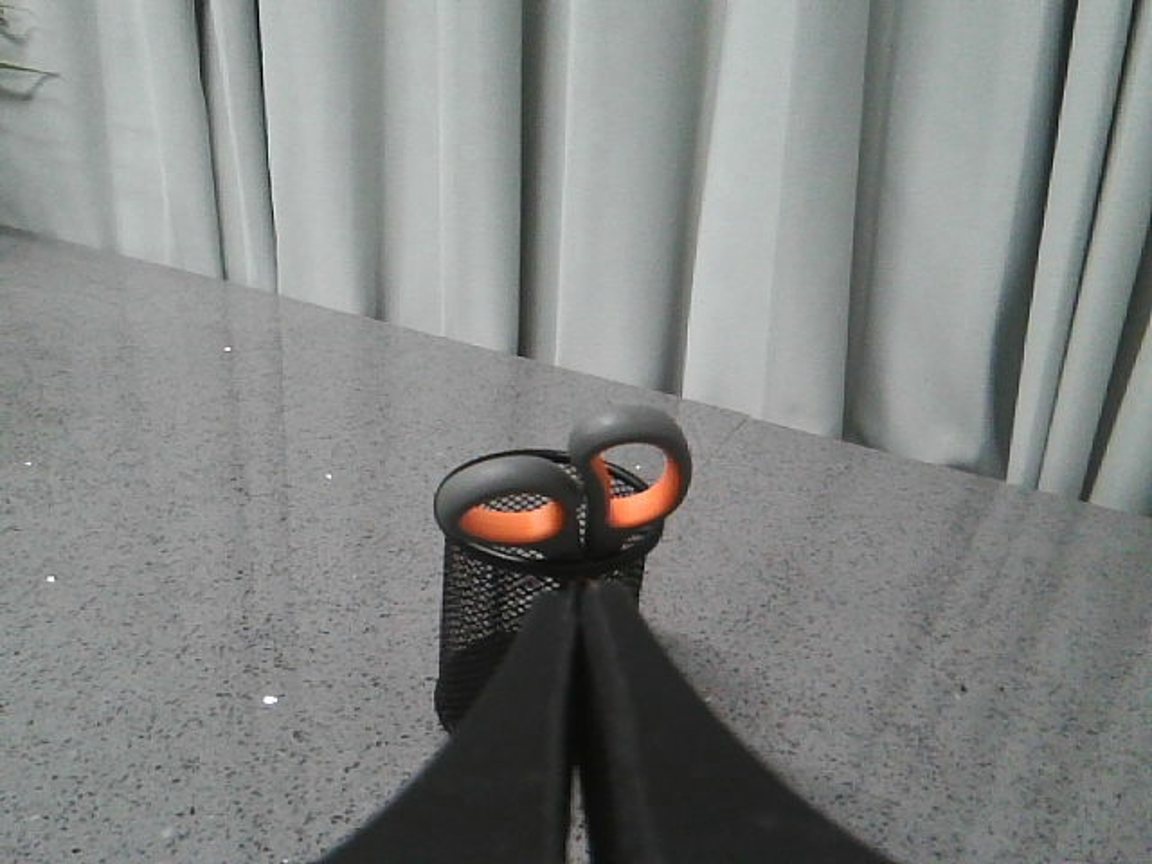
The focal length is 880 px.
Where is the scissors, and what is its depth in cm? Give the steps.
Location: (494, 490)
Edge pixels: (460, 540), (688, 452)
Apparent size = √((688 - 460)² + (540 - 452)²) = 244 px
True size ≈ 7.3 cm
Distance = focal length × true size / apparent size = 880 × 7.3 / 244 = 26.3 cm
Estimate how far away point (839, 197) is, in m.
0.626
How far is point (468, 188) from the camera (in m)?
0.732
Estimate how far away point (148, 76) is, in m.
0.847
